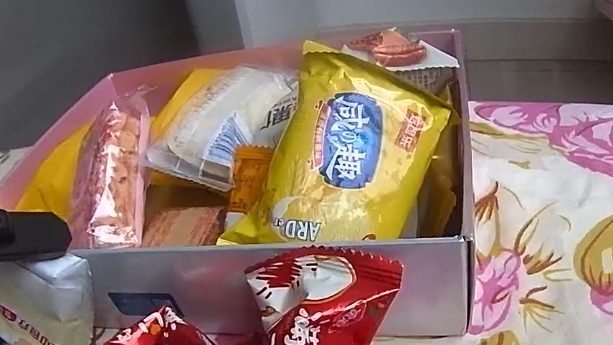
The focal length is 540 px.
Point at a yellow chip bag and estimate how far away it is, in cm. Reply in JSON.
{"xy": [353, 153], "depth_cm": 18.3}
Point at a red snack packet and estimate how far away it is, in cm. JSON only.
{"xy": [322, 302], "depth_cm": 15.4}
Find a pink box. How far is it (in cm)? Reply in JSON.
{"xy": [202, 279], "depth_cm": 17.9}
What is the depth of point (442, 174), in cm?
19.6
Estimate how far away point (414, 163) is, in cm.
18.8
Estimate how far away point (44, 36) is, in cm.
58.6
